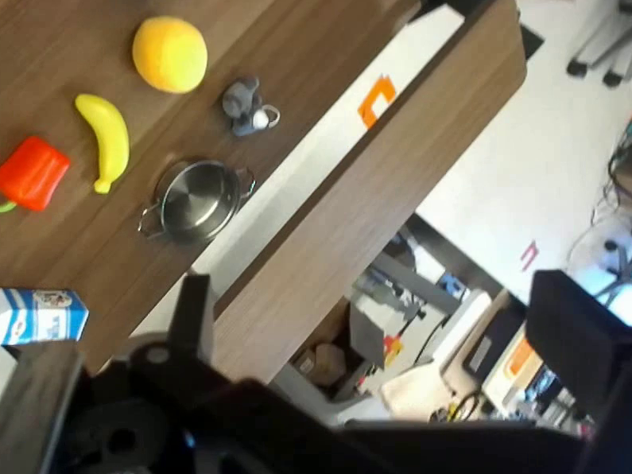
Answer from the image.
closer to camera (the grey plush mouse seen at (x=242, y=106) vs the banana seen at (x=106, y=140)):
the banana
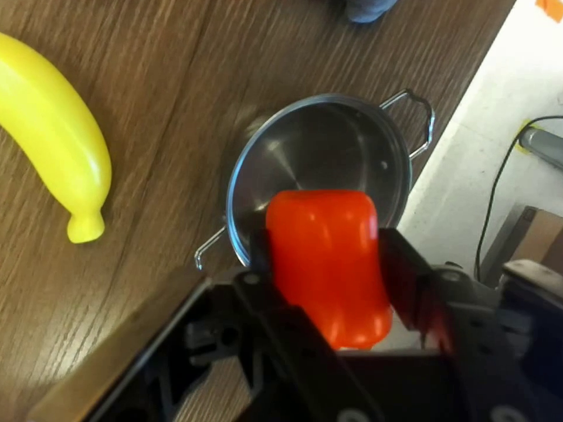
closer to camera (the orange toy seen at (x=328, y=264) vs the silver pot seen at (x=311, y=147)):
the orange toy
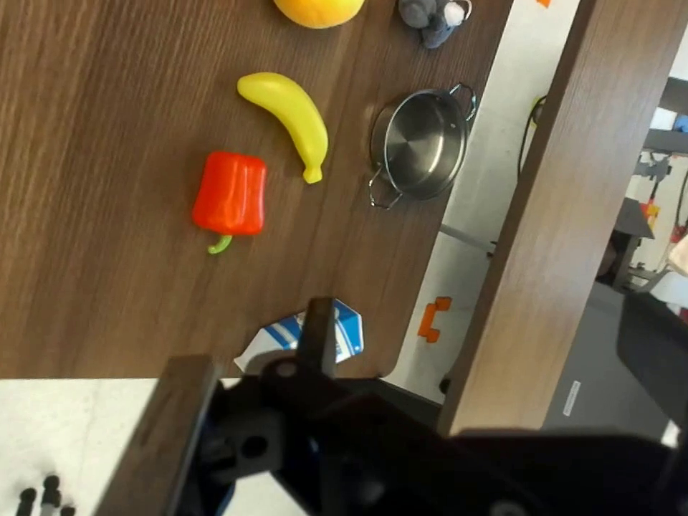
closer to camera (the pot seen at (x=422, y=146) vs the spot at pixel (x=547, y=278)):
the spot at pixel (x=547, y=278)
